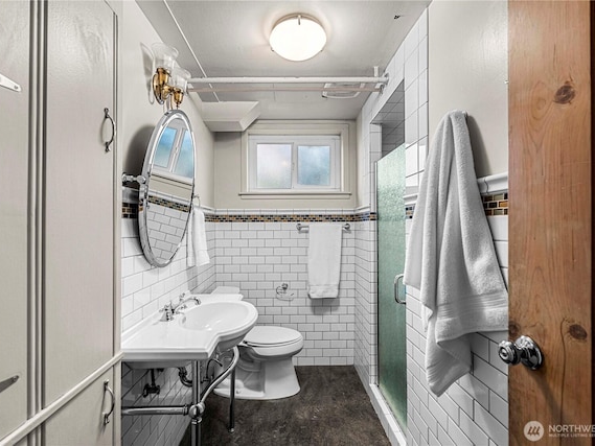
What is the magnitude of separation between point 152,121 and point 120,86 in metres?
0.54

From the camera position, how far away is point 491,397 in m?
1.03

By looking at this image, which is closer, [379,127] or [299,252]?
[379,127]

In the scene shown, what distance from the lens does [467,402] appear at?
1162mm

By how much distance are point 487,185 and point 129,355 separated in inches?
55.7

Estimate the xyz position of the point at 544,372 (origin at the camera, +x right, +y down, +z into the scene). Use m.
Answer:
(0.51, 0.31, 0.68)

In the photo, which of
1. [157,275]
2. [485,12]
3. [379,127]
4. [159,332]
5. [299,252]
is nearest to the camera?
[485,12]

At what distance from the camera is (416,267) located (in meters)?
1.24

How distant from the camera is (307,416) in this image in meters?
2.17

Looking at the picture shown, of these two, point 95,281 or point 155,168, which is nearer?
point 95,281

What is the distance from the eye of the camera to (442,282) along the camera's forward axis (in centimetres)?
106

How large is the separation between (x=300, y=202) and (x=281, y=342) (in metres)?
1.27

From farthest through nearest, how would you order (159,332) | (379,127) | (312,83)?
(379,127)
(312,83)
(159,332)

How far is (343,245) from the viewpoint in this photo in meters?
2.97

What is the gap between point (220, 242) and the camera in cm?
294

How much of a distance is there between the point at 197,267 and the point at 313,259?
3.46 ft

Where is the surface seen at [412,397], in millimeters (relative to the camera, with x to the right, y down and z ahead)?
(601, 917, 1687)

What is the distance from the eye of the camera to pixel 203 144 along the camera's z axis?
2575 mm

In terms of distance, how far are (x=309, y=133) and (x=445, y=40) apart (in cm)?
174

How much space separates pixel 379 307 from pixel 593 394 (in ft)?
6.10

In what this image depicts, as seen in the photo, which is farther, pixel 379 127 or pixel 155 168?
pixel 379 127

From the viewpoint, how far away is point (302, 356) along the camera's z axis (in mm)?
2922

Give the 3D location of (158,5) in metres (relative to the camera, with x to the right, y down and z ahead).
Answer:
(-0.64, -1.00, 1.43)
